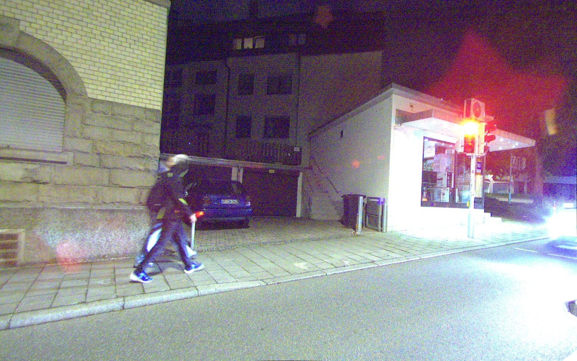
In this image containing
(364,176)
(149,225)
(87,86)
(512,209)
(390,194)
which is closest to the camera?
(149,225)

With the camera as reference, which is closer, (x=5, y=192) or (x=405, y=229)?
(x=5, y=192)

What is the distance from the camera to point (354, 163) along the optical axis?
11071 mm

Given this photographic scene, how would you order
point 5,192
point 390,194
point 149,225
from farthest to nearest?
point 390,194, point 5,192, point 149,225

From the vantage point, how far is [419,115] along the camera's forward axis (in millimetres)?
8256

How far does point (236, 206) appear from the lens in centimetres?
833

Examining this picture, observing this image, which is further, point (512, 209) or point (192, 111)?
point (192, 111)

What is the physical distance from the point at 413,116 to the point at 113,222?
308 inches

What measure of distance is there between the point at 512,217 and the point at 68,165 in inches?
616

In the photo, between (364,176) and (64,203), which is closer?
(64,203)

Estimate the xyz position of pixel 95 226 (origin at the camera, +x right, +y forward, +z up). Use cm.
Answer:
(-336, 508, -73)

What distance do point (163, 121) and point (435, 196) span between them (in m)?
18.2

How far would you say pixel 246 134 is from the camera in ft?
62.9

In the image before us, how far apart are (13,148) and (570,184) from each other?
217ft

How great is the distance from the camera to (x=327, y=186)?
1368 centimetres

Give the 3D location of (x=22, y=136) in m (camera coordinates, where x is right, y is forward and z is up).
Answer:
(-4.39, 4.85, 0.73)

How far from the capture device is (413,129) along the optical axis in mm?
9540

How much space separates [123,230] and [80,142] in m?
1.62

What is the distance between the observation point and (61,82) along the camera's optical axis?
16.1 ft

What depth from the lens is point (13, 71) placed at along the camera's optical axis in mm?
4766

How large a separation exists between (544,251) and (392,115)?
4957 mm

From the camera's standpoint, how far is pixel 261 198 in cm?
1322

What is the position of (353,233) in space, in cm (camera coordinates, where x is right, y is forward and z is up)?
(173, 812, -133)
